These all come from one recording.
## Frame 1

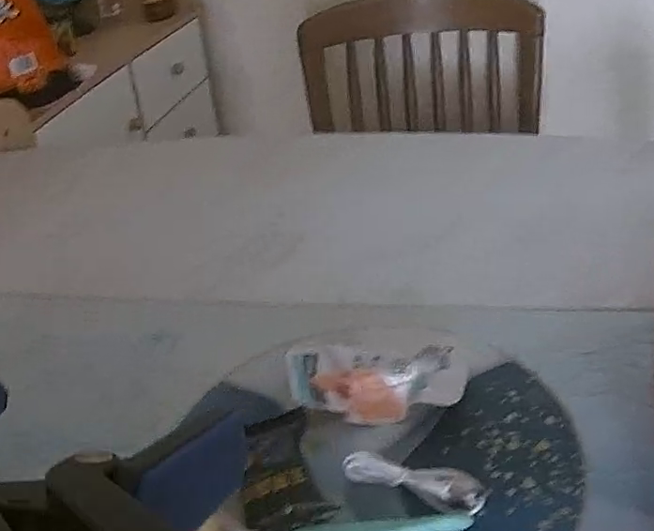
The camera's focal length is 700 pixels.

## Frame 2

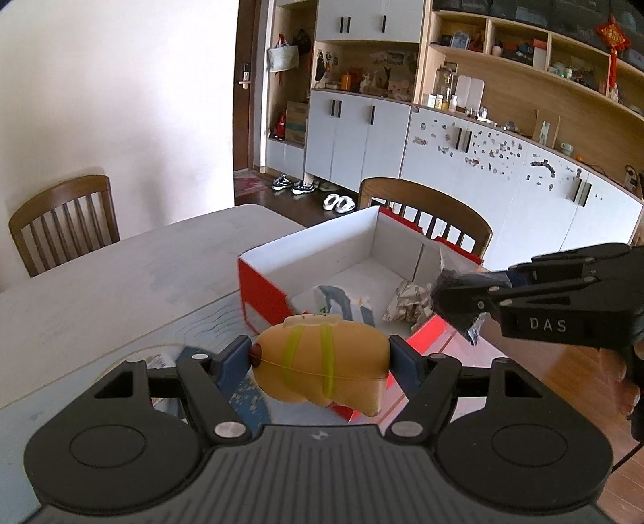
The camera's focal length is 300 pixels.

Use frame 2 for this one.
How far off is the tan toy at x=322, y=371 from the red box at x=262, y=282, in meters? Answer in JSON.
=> {"result_m": 0.216}
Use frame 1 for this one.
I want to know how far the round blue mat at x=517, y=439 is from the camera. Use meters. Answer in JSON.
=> {"result_m": 0.383}
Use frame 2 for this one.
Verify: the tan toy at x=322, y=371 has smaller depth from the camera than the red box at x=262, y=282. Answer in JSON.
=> {"result": true}
